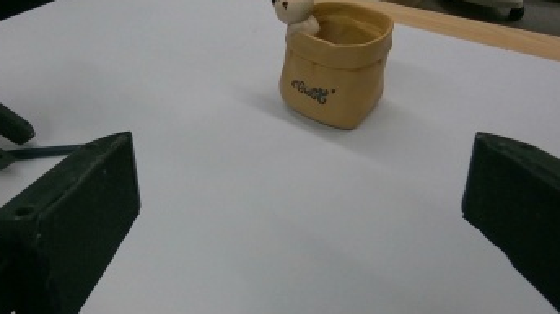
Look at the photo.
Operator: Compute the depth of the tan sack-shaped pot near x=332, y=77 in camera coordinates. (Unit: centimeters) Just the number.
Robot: 25.0
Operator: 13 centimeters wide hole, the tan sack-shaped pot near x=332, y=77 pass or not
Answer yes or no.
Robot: yes
